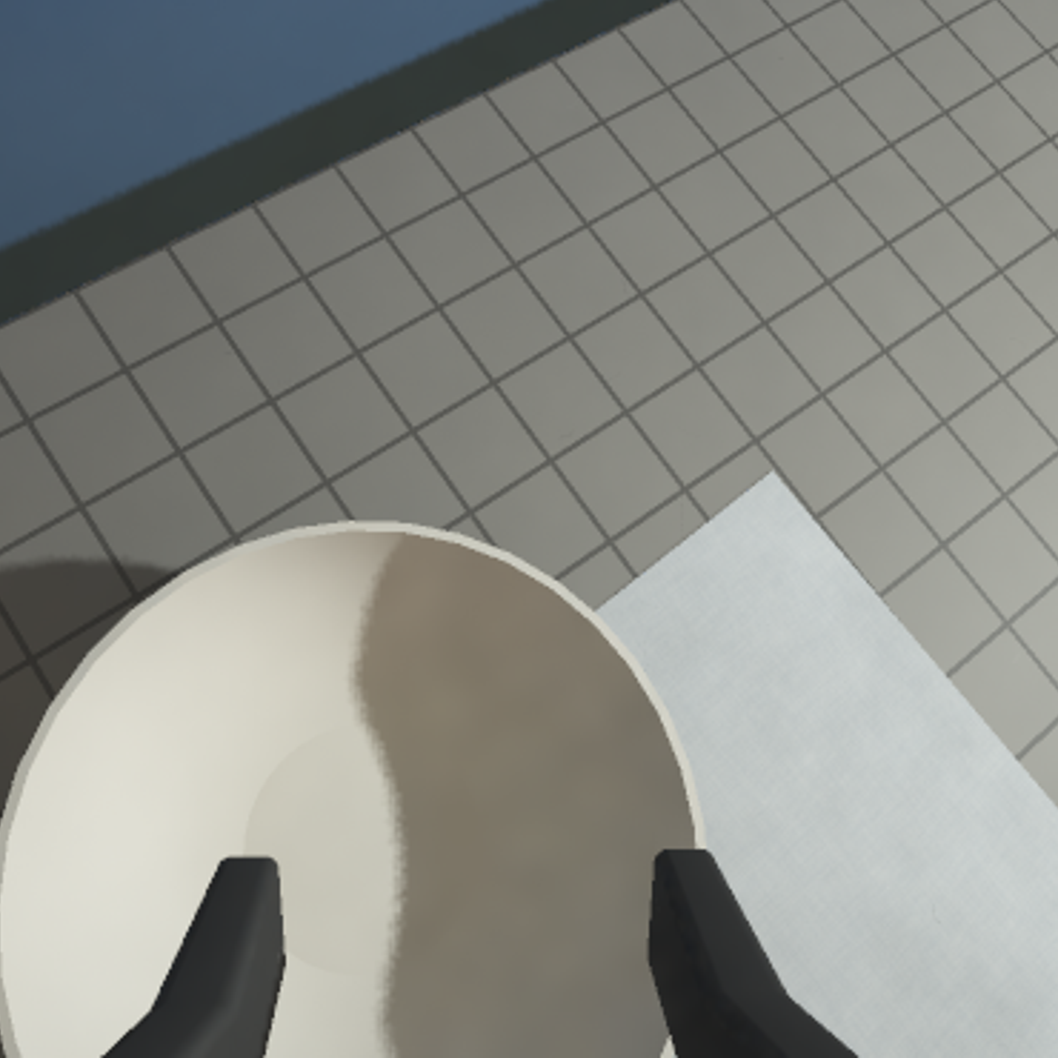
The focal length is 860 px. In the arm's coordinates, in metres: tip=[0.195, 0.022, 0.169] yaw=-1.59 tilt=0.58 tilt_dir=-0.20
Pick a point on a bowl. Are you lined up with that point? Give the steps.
Bowl: pixel (381, 796)
Going straight down, the gripper lands at: (402, 833)
Offset right in the image ≈ -0.007 m
Offset up in the image ≈ 0.012 m
Image right, in the arm's axes = (cos(yaw), sin(yaw)) = (cos(-1.59), sin(-1.59)) = (-0.019, -1.000)
Image up, in the arm's axes = (-sin(yaw), cos(yaw)) = (1.000, -0.019)
Move = offset right · image right + offset up · image up = -0.007 · (-0.019, -1.000) + 0.012 · (1.000, -0.019) = (0.012, 0.007) m
New position = tip + move = (0.195, 0.022) + (0.012, 0.007) = (0.207, 0.029) m
Length of the move = √(0.012² + 0.007²) = 0.014 m
Lined up (within 0.02 m)? 0.014 < 0.02, so yes
